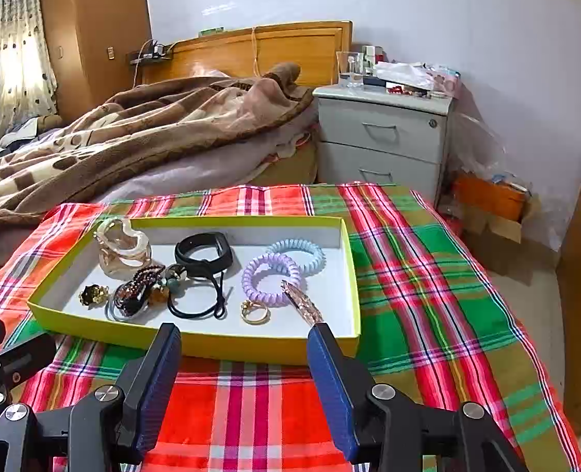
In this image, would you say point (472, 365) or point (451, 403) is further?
point (472, 365)

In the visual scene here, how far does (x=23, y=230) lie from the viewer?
0.43m

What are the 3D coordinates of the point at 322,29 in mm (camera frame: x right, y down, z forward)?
(167, -864, 1128)

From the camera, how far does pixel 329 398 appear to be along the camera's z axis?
85 millimetres

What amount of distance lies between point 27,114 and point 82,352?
263.5cm

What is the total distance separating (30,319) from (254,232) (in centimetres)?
25.1

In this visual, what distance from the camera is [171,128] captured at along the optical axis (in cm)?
69.8

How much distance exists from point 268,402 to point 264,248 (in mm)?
170

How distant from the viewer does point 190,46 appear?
1.54 meters

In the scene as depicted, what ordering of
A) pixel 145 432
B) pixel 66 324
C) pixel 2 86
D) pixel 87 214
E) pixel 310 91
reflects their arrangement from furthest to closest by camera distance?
pixel 2 86
pixel 310 91
pixel 87 214
pixel 66 324
pixel 145 432

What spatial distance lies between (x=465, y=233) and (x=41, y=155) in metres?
1.59

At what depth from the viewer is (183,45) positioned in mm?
1563

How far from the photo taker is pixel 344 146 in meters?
0.94

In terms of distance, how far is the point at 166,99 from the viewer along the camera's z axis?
125.7cm

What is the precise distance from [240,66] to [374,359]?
5.126 feet

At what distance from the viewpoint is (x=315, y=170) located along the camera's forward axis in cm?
102.9

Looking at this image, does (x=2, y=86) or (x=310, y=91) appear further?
(x=2, y=86)

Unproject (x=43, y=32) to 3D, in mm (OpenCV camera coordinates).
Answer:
(-1825, -1663, 1524)

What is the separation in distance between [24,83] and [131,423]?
2809mm

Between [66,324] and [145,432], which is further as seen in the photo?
[66,324]

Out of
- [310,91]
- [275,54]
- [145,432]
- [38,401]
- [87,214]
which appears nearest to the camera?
[145,432]

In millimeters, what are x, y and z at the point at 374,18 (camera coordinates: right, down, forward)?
(398, -924, 1099)

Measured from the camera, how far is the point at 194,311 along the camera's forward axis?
0.25 m
